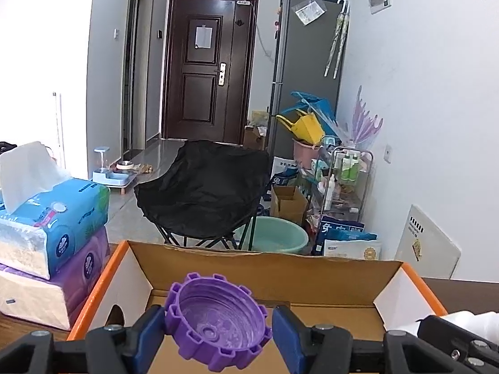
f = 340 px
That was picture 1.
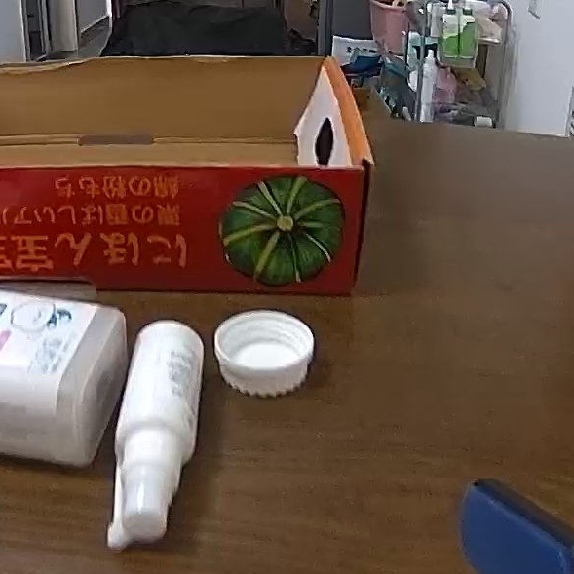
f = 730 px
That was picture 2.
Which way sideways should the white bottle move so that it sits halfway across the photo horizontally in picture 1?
Left.
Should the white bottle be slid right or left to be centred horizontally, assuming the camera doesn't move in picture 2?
Right.
